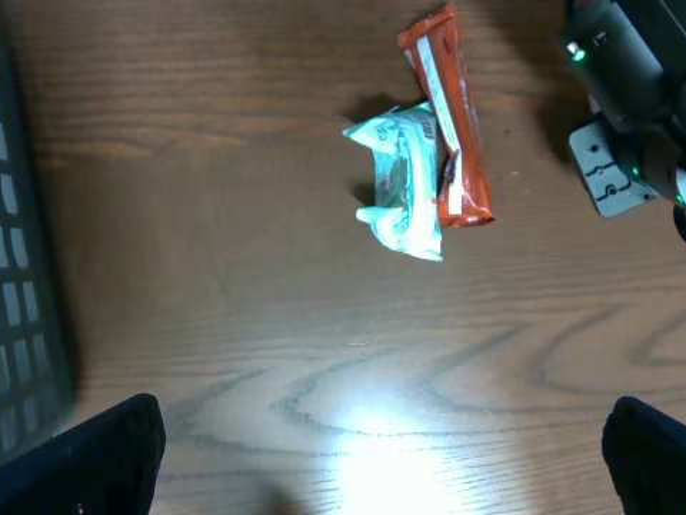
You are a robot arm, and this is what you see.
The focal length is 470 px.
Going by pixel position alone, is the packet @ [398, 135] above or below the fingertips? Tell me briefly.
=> In the image, the packet @ [398, 135] is above the fingertips.
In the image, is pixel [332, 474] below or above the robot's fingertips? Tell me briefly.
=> Pixel [332, 474] appears below the robot's fingertips in the image.
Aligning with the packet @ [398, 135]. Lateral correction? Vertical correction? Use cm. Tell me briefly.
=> Translate 1.3 centimetres right and 0.4 centimetres up.
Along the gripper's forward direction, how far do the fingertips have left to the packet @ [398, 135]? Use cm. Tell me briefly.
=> Still 27.1 centimetres.
